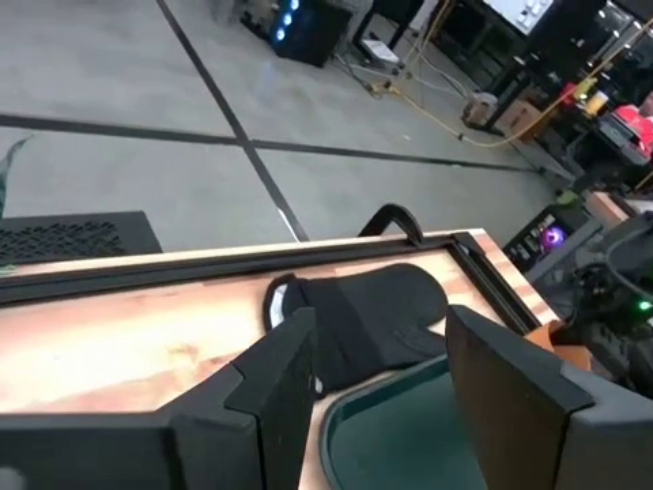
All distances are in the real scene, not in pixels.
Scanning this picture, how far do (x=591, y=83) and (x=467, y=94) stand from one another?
64.07 inches

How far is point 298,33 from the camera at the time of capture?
3394mm

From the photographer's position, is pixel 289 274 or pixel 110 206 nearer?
pixel 289 274

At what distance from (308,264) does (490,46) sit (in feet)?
19.48

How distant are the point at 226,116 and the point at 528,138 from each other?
13.203 ft

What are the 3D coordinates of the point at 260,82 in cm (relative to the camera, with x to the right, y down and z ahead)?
(-44.6, -110.5, 301.9)

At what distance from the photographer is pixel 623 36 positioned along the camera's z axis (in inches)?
160.15

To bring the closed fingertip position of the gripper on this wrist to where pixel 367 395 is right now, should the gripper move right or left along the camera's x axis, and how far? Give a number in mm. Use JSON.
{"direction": "right", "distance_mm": 33}

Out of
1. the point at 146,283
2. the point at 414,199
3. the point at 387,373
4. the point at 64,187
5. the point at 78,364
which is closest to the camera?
the point at 78,364

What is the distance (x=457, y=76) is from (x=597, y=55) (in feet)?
6.29

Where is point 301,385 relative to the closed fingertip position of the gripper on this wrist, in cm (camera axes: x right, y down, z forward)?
(-1.8, 0.6, -2.7)

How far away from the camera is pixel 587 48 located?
406.3 centimetres

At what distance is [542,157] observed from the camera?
5.13 meters

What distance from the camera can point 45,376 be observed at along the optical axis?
0.37 metres

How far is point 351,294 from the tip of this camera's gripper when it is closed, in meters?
0.49

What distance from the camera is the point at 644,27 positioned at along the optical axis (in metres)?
4.02

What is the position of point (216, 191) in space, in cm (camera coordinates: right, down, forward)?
(-49.4, -24.3, 201.9)

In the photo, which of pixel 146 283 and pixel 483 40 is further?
pixel 483 40

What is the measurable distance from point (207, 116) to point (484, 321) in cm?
250.7

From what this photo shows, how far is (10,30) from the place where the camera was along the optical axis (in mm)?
2086

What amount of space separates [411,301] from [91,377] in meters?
0.43

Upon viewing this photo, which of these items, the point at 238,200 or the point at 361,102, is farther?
the point at 361,102

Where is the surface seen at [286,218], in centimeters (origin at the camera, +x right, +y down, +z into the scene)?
(-19.0, -12.6, 212.5)

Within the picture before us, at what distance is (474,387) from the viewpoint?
0.09 m

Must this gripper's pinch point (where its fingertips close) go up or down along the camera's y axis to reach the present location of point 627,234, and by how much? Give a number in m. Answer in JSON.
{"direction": "up", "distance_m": 0.031}

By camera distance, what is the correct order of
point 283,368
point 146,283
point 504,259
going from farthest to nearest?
1. point 504,259
2. point 146,283
3. point 283,368

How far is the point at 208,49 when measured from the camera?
2.97 m
